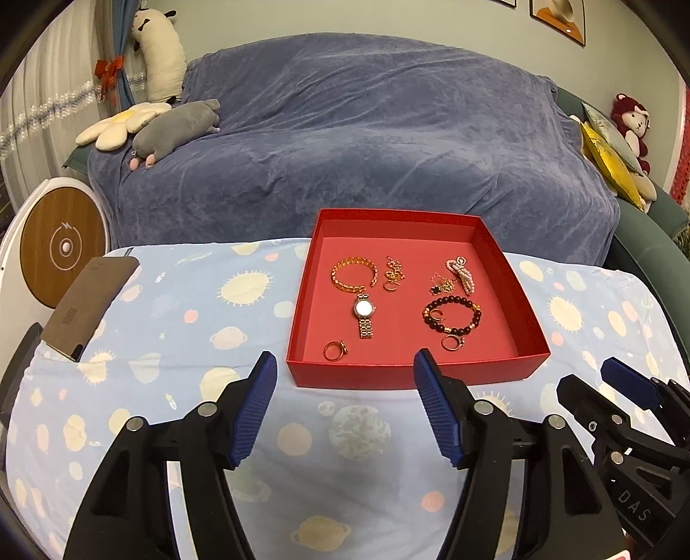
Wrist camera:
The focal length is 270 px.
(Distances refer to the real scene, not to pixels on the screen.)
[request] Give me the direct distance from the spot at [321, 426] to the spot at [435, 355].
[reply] That's roughly 13.1 centimeters.
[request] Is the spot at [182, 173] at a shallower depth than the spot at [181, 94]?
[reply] Yes.
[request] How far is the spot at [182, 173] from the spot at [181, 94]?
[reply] It's about 88.1 centimeters.
